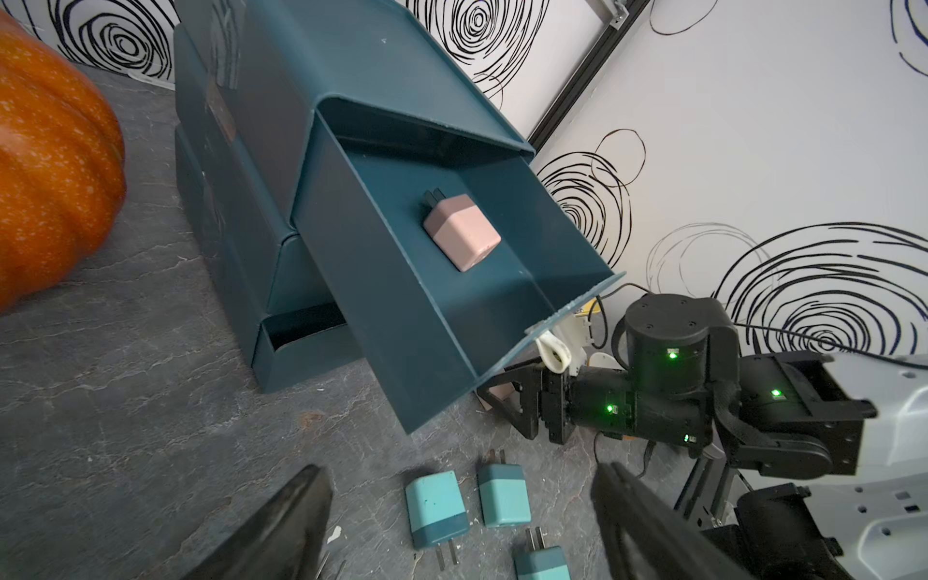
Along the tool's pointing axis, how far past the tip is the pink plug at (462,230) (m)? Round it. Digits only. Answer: 0.16
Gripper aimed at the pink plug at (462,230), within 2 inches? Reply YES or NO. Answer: YES
